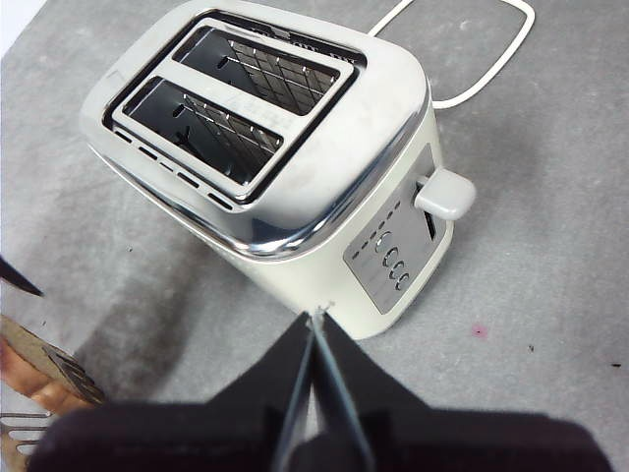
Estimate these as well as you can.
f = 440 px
Determine whether the bread is within 20 centimeters of the end-effector fingertips.

no

sideways and vertical correction to aim the gripper at the toaster in cm? Round it.

1 centimeter to the left, then 3 centimeters up

Along the approach axis only, how far from the fingertips to the button in cm? Round it.

13 centimeters

What's the approach distance from the fingertips to the toaster in cm? Round it.

13 centimeters

